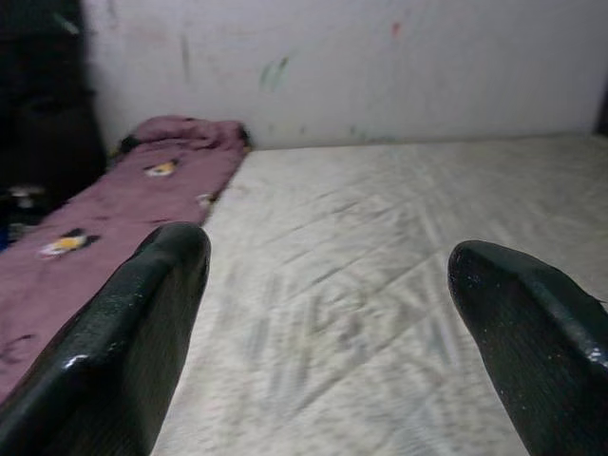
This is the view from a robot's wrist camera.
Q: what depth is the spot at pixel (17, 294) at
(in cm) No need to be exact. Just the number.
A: 73
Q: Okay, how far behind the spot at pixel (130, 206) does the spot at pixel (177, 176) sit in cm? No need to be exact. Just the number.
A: 16
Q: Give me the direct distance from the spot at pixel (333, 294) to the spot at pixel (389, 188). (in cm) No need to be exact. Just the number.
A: 47
